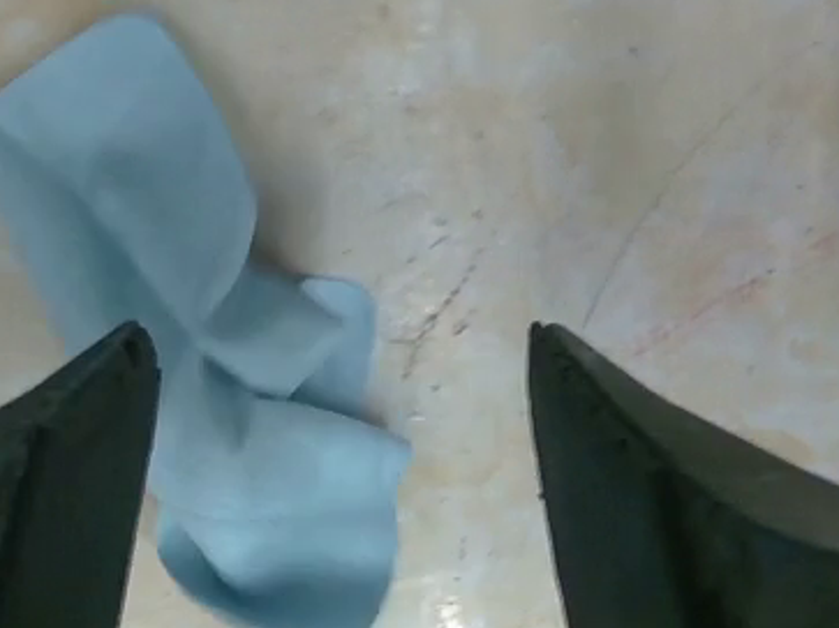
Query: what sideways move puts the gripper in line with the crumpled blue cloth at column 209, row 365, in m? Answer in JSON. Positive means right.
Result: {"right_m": -0.027}
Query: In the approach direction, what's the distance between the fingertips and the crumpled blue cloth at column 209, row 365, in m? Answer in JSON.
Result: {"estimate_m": 0.017}
